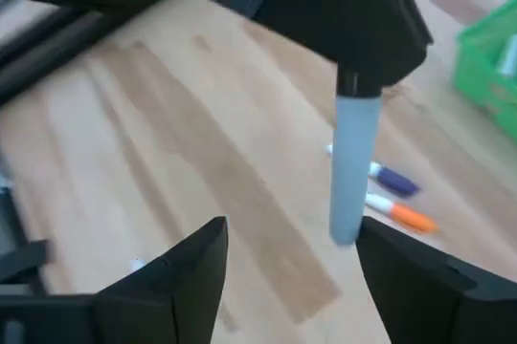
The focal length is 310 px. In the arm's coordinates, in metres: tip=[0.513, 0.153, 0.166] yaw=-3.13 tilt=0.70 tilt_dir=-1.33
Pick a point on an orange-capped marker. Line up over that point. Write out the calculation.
Orange-capped marker: pixel (401, 213)
Where the gripper would land: (309, 256)
Offset right in the picture ≈ 0.079 m
Offset up in the picture ≈ 0.034 m
Picture right, in the arm's axes = (cos(yaw), sin(yaw)) = (cos(-3.13), sin(-3.13)) = (-1.000, -0.012)
Picture up, in the arm's axes = (-sin(yaw), cos(yaw)) = (0.012, -1.000)
Move = offset right · picture right + offset up · picture up = 0.079 · (-1.000, -0.012) + 0.034 · (0.012, -1.000) = (-0.079, -0.035) m
Goal = tip + move = (0.513, 0.153) + (-0.079, -0.035) = (0.434, 0.118) m
Length of the move = √((-0.079)² + (-0.035)²) = 0.086 m
Lined up before the move (within 0.02 m)? 0.086 ≥ 0.02, so no
